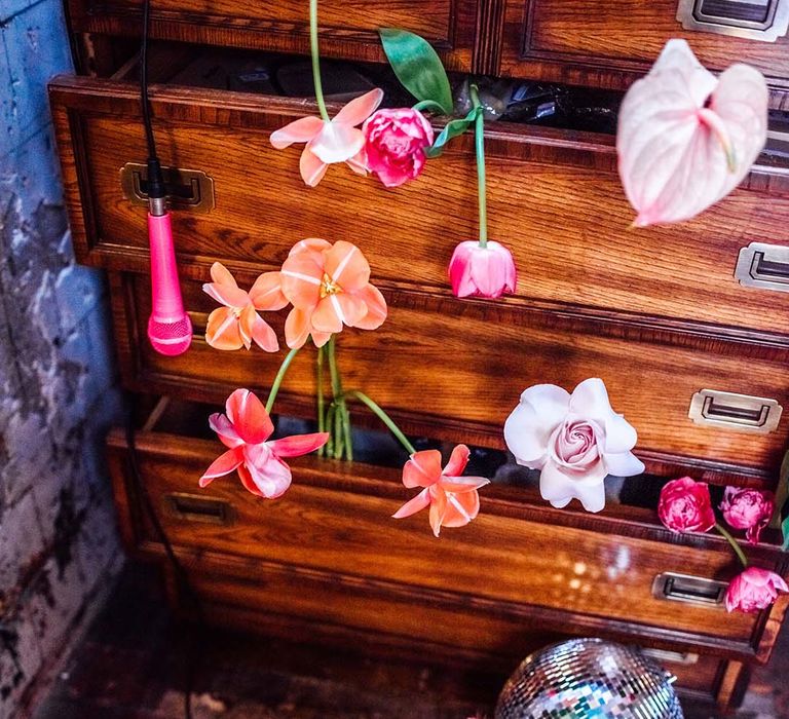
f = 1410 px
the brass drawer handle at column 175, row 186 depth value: 144 centimeters
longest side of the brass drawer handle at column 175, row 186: 10 centimeters
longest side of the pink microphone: 16 centimeters
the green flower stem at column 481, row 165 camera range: 132 centimeters
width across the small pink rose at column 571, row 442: 12 centimeters
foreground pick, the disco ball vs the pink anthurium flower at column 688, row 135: The pink anthurium flower
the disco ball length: 18 centimeters
